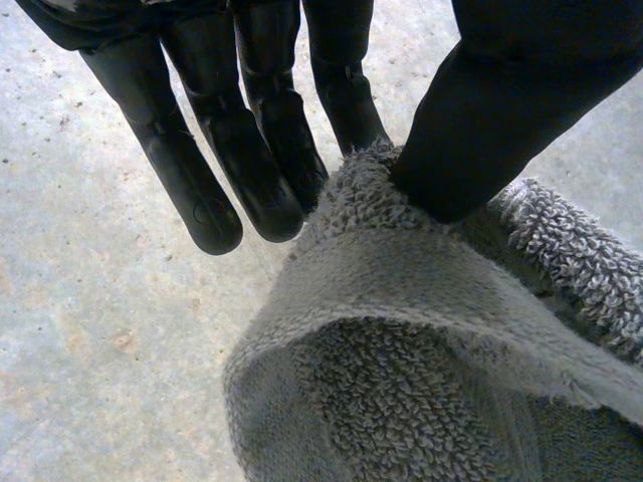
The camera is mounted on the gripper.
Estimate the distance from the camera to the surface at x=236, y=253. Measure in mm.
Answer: 665
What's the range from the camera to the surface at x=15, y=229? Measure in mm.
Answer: 585
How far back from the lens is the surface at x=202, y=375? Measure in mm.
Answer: 606
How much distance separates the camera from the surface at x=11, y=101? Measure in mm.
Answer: 626
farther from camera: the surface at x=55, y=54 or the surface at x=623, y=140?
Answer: surface at x=623, y=140
